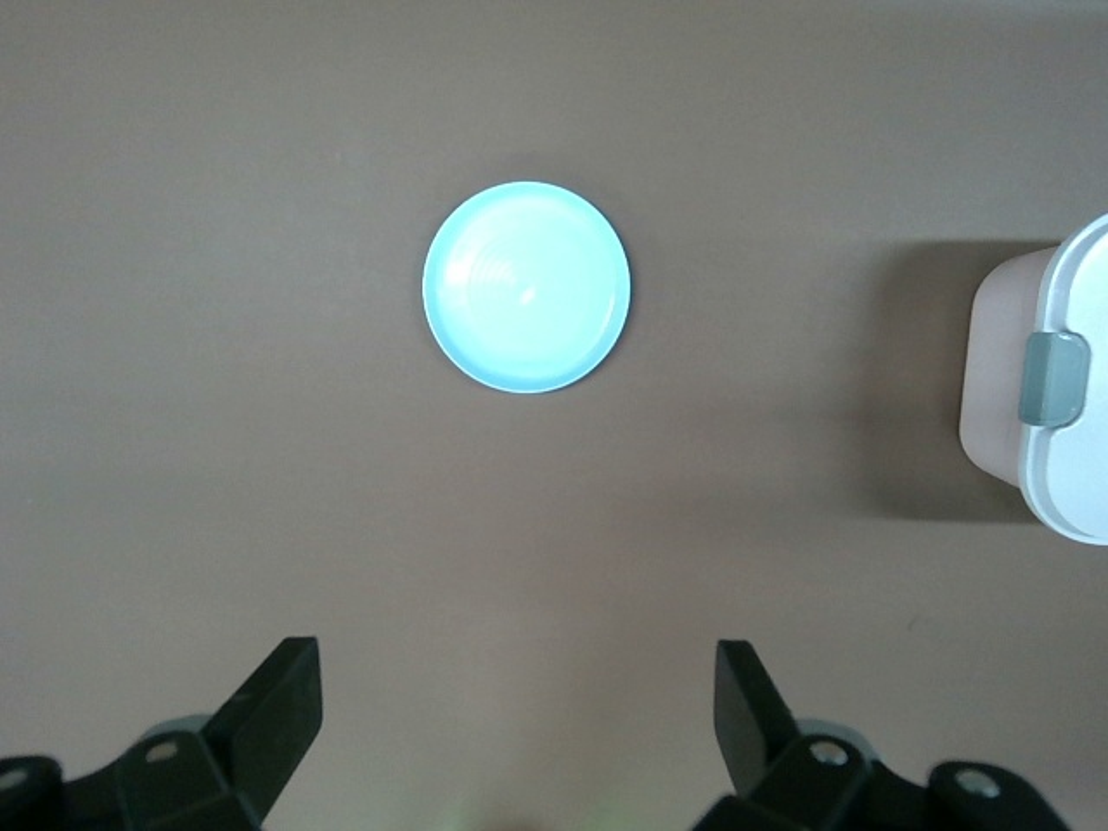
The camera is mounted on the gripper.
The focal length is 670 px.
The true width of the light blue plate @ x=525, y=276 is 18.4 centimeters.
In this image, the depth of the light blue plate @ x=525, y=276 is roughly 60.6 centimeters.
